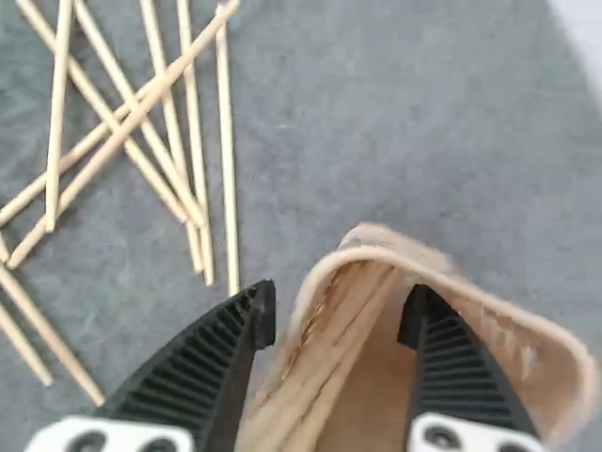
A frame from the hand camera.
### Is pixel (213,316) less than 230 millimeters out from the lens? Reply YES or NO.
YES

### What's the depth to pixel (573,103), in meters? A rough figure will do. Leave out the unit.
0.35

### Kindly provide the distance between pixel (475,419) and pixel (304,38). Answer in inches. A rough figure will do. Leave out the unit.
10

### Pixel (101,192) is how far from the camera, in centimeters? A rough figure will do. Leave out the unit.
24

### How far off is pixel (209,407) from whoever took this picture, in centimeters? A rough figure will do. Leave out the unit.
8

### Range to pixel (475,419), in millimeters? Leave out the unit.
79

